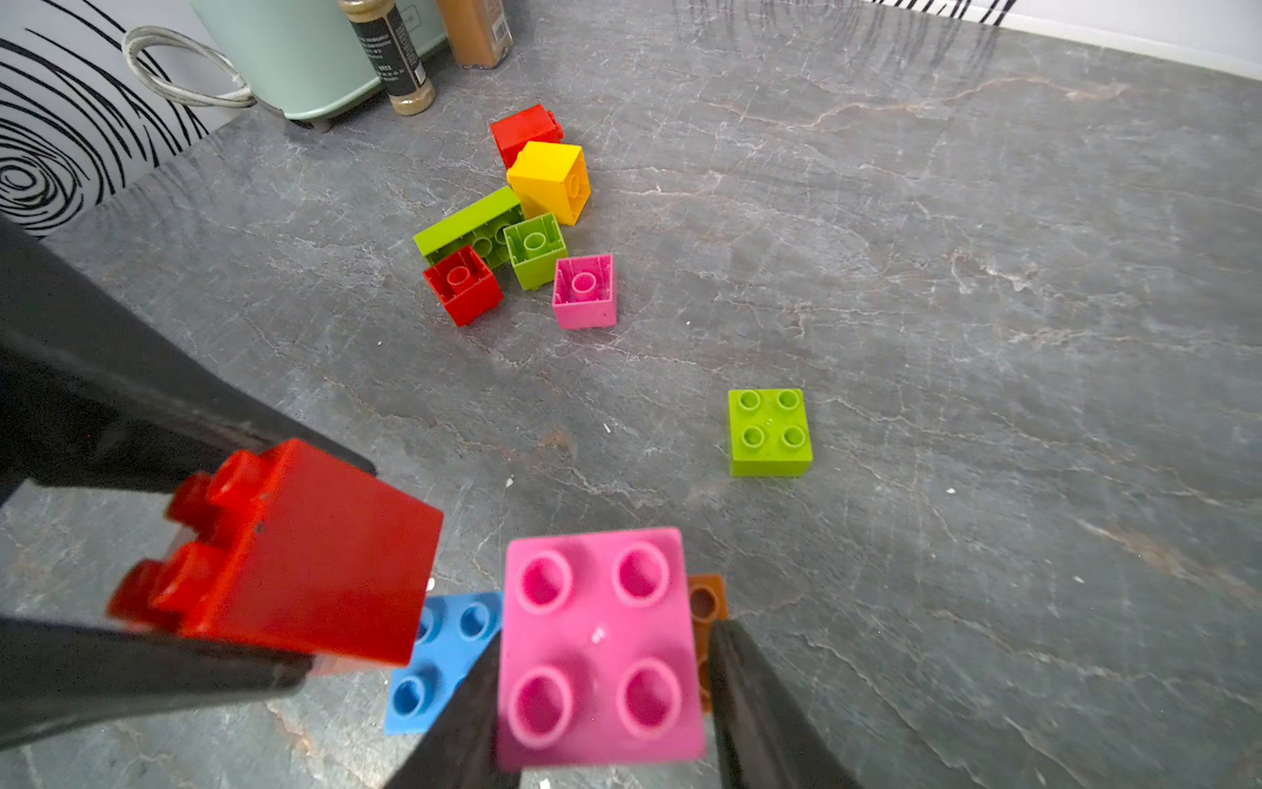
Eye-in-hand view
Give the depth of the lime brick near (536, 244) relative to the camera. No need to be exact. Say it as you would aloud. twenty-six centimetres
will need to grip the green brick near (764, 412), how wide is it
No need to be exact. Say it as you would aloud. three centimetres
Let's figure out how wide the lime brick near (536, 244) is. No need to be exact. Say it as you would aloud. three centimetres
If you stretched a string from the green brick near (764, 412) straight to the blue brick near (462, 620), how long would it be? No need to be exact. Say it as you would aloud. fourteen centimetres
How far does the camera sit from the blue brick near (462, 620)? No need to be exact. Say it as you would aloud. twelve centimetres
